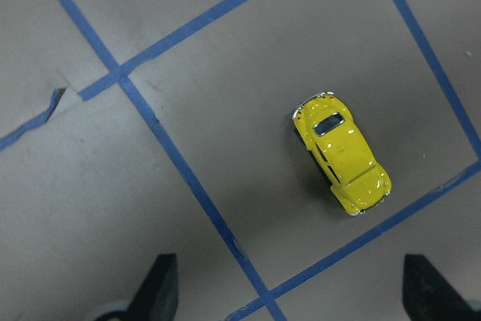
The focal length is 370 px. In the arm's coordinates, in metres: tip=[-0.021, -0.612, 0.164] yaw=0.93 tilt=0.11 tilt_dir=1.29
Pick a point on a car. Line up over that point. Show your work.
Car: at (326, 128)
Going straight down, the gripper lands at: (253, 180)
Offset right in the image ≈ 0.057 m
Offset up in the image ≈ 0.047 m
Image right, in the arm's axes = (cos(yaw), sin(yaw)) = (cos(0.93), sin(0.93)) = (0.598, 0.802)
Image up, in the arm's axes = (-sin(yaw), cos(yaw)) = (-0.802, 0.598)
Move = offset right * image right + offset up * image up = 0.057 * (0.598, 0.802) + 0.047 * (-0.802, 0.598) = (-0.004, 0.074) m
Target = tip + move = (-0.021, -0.612) + (-0.004, 0.074) = (-0.025, -0.538) m
Length of the move = sqrt((-0.004)^2 + 0.074^2) = 0.074 m
Lined up to begin with (within 0.02 m)? 0.074 >= 0.02, so no
